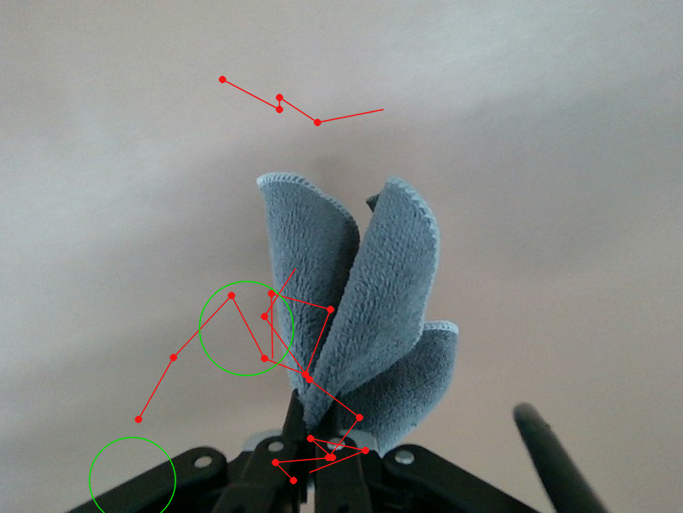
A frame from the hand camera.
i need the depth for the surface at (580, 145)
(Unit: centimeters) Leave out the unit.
35.2
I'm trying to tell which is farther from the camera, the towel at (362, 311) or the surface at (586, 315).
surface at (586, 315)
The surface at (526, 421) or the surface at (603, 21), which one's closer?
surface at (603, 21)
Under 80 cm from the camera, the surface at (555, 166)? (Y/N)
Y
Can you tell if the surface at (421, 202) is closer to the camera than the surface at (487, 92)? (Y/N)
Y
